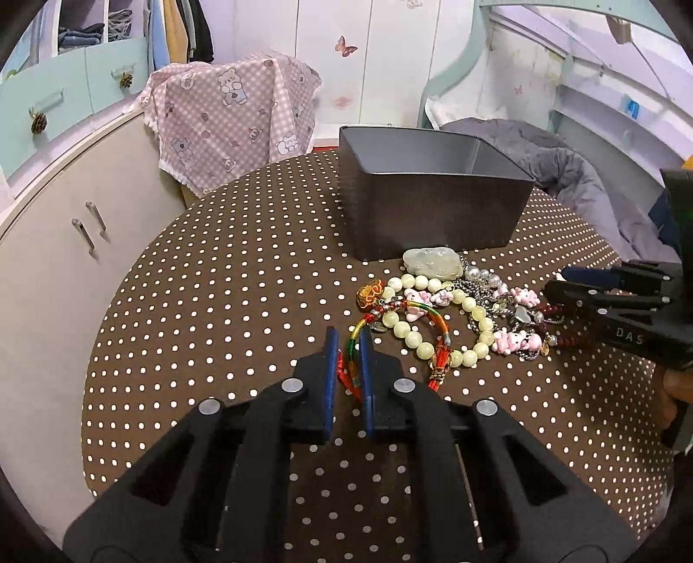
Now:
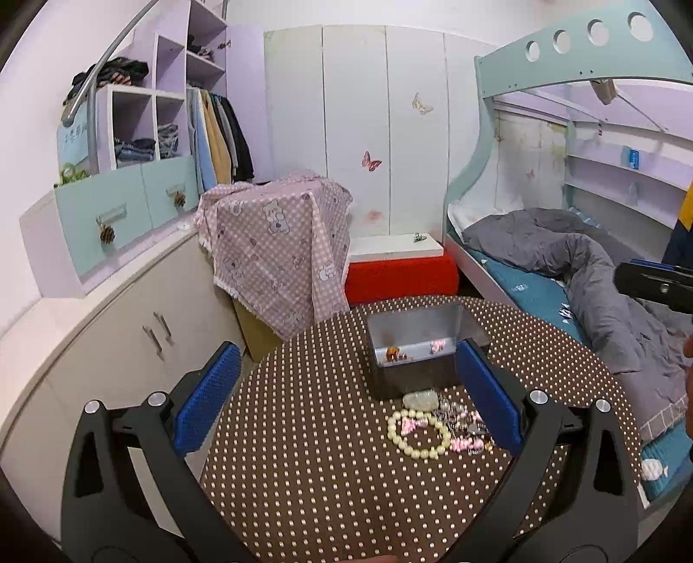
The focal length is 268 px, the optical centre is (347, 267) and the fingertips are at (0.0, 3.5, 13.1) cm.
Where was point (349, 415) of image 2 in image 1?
[313, 279]
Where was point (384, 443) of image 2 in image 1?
[378, 337]
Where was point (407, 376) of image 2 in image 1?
[406, 220]
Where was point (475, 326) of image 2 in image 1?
[501, 162]
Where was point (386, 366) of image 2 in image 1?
[379, 174]
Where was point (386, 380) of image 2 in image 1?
[372, 224]
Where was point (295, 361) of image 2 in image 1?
[240, 204]
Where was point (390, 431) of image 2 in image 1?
[388, 311]
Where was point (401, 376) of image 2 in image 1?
[396, 217]
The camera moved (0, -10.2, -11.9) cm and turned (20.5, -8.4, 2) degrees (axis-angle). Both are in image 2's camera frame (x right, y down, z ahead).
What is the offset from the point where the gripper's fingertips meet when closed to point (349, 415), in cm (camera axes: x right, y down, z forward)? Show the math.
Match in image 1: (313, 279)
Lens distortion: too large to triangulate
Estimated depth ~ 27.6 cm
Right of the camera ~ 0.2 cm
Down from the camera ~ 17.2 cm
Offset = (right, down, depth) - fingertips = (0.2, 17.2, 27.6) - (0.0, 3.5, 13.1) = (0.2, 13.7, 14.5) cm
Between the fingers? no
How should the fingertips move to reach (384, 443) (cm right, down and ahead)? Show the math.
Match in image 1: (378, 337)
Lens distortion: too large to triangulate
Estimated depth ~ 23.9 cm
Right of the camera ~ 3.9 cm
Down from the camera ~ 18.8 cm
Offset = (right, down, depth) - fingertips = (3.9, 18.8, 23.9) - (0.0, 3.5, 13.1) = (3.9, 15.3, 10.8) cm
Between the fingers? no
